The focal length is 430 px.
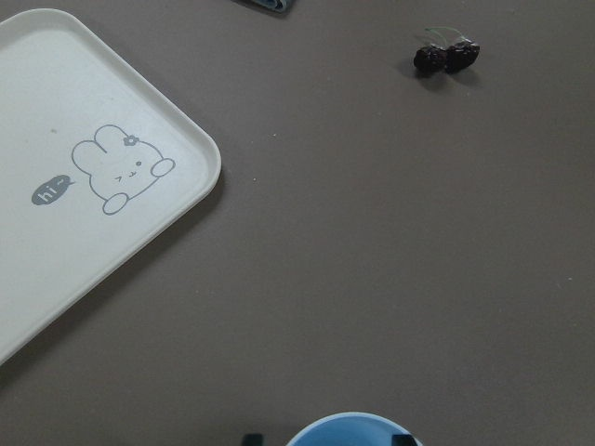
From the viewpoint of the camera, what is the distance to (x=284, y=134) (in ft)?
1.10

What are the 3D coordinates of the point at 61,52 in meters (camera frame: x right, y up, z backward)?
(-0.187, 0.137, -0.342)

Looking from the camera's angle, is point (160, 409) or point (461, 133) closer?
point (160, 409)

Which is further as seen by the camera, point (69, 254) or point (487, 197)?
point (487, 197)

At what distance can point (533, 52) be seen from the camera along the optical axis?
0.40 m

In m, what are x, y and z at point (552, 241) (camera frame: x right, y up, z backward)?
(0.189, -0.012, -0.320)

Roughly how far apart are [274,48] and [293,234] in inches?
6.74

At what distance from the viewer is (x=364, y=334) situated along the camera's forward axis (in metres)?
0.28

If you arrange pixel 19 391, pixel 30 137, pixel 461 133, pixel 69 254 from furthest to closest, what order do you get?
pixel 461 133, pixel 30 137, pixel 69 254, pixel 19 391

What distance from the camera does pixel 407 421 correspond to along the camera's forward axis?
0.26 metres

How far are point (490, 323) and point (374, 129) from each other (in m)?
0.17

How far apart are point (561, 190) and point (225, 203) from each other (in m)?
0.26

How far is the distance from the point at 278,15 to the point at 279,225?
204mm

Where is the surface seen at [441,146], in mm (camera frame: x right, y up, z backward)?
(114, 63, -345)

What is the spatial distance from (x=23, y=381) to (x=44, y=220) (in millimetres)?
101

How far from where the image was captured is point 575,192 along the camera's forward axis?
1.115 feet

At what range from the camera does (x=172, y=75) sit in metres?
0.35

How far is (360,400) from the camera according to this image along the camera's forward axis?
0.862 feet

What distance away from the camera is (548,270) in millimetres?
310

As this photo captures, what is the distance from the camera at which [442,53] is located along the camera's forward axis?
35.9 cm

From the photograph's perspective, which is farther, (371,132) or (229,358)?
(371,132)

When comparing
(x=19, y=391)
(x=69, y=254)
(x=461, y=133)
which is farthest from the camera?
(x=461, y=133)

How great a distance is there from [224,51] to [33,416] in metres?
0.29
